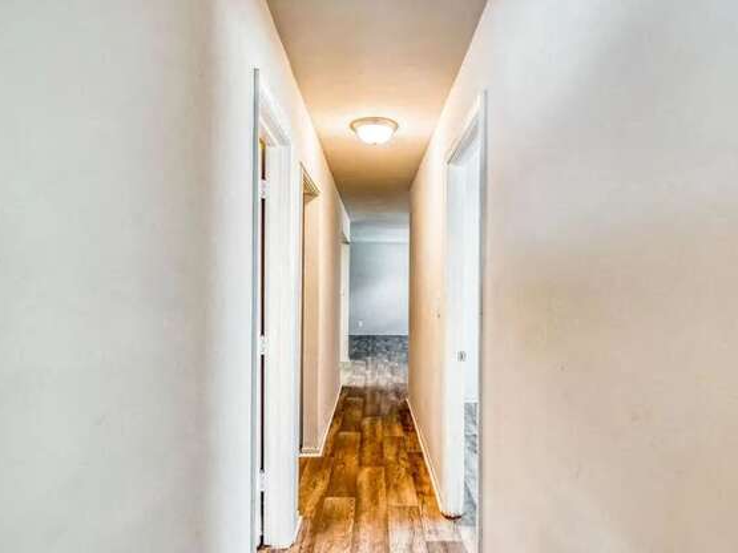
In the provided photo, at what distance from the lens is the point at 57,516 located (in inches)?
25.6

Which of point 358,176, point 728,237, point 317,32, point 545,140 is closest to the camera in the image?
point 728,237

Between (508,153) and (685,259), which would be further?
(508,153)

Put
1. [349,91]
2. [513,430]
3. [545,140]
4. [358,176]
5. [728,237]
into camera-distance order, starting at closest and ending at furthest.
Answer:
[728,237] < [545,140] < [513,430] < [349,91] < [358,176]

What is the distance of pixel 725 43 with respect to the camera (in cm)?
58

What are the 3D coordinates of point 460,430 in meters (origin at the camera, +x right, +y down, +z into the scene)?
(0.54, 0.90, 2.74)

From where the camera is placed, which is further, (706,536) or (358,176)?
(358,176)

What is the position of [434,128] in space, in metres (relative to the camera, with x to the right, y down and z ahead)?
(0.46, -1.03, 3.26)

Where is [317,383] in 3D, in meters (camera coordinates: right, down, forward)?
(-0.41, 0.85, 3.77)

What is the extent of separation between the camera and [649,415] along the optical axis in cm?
74

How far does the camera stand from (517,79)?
56.4 inches

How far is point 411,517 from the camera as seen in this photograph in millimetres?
2708

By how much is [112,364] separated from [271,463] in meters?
1.77

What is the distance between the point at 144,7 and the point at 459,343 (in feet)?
7.58

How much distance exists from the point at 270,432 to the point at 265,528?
1.65 ft

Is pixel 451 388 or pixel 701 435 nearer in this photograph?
pixel 701 435

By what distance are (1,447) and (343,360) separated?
748cm

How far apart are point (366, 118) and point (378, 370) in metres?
4.85

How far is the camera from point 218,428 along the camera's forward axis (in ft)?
4.31

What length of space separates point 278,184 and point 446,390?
4.95ft

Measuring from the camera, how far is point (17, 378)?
0.58m

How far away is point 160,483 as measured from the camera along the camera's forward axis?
3.13ft

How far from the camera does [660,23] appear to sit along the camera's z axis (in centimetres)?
71
